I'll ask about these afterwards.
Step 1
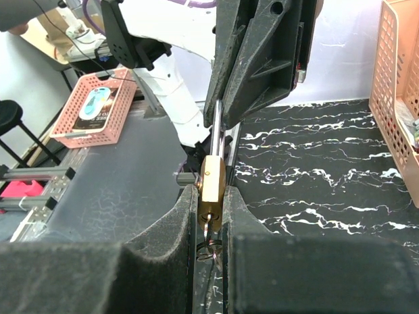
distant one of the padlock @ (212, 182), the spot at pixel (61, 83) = spot at pixel (61, 83)
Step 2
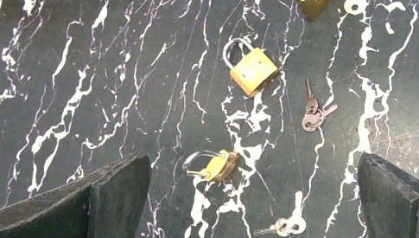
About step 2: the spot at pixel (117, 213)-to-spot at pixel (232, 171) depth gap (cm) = 22
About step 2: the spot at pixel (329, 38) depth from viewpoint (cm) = 32
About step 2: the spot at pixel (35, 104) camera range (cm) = 48
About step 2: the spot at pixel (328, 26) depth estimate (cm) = 33
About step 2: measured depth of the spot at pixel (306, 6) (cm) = 31
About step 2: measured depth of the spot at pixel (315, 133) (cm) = 32
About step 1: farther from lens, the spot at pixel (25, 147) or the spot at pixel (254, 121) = spot at pixel (25, 147)
